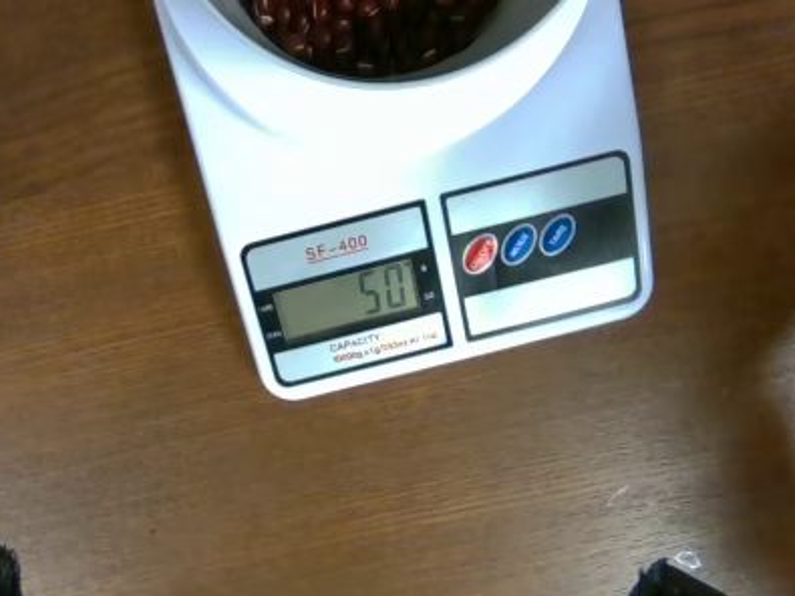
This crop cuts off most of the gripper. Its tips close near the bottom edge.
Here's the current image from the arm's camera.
The lateral move that lines the hand up with the scale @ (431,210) is 34 millimetres to the right.
With respect to the gripper tips, the lateral displacement of the red button @ (482,250) is 53 millimetres to the right.
In the gripper's frame, the red button @ (482,250) sits relative to its pointing line, up or down, at 4 millimetres up.
With respect to the gripper tips, the lateral displacement of the blue button @ (562,228) is 82 millimetres to the right.
The approach-axis offset between the TCP and the blue button @ (562,228) is 164 millimetres.
To be level with the scale, the gripper must still advance 163 millimetres.
